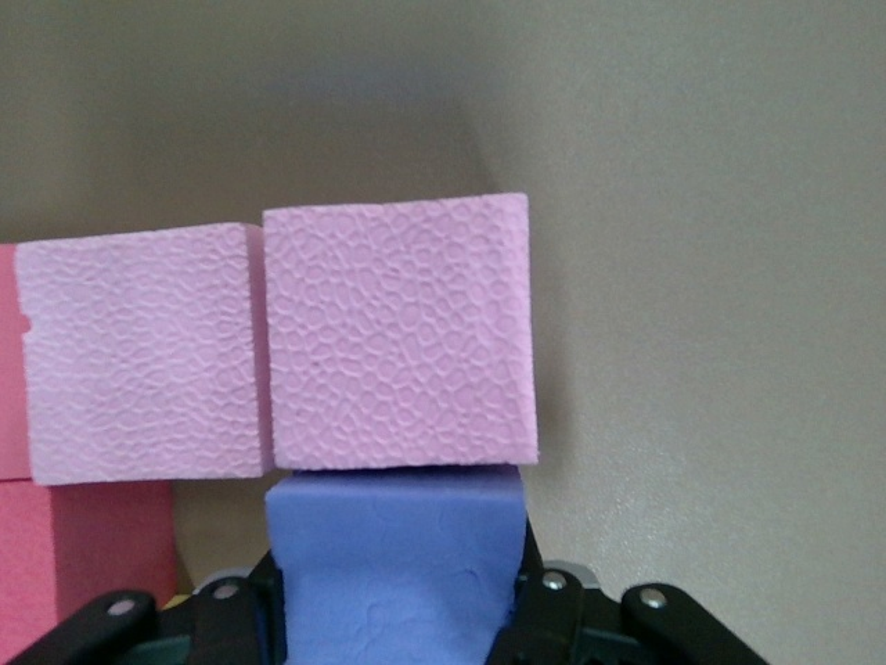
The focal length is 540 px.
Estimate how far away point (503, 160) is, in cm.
17.8
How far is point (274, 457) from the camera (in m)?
0.136
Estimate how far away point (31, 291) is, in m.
0.139
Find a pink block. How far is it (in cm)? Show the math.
Position in the image: (398, 301)
Edges: (395, 204), (406, 464)
Apparent span = sqrt((406 - 395)^2 + (464 - 204)^2) = 260 px
Real span ≈ 5.8 cm
Distance from the camera = focal length * real span / apparent span = 540 * 5.8 / 260 = 12.0 cm
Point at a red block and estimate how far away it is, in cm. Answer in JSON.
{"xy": [75, 541], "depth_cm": 14.3}
